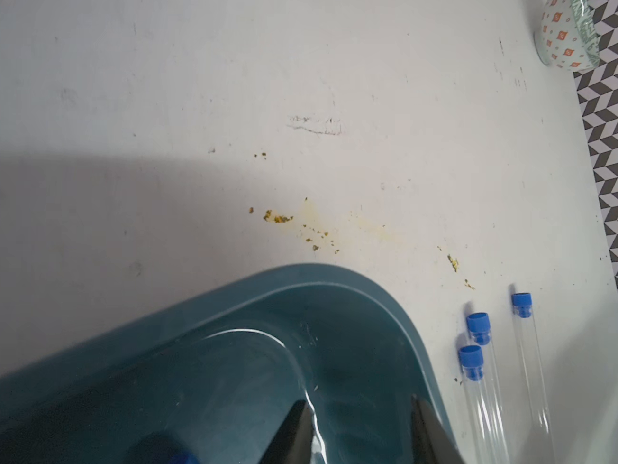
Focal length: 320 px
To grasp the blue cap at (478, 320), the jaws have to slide right.
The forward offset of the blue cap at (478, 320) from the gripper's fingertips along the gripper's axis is 120 millimetres.
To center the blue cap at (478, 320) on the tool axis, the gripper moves 102 millimetres to the right and 80 millimetres down.
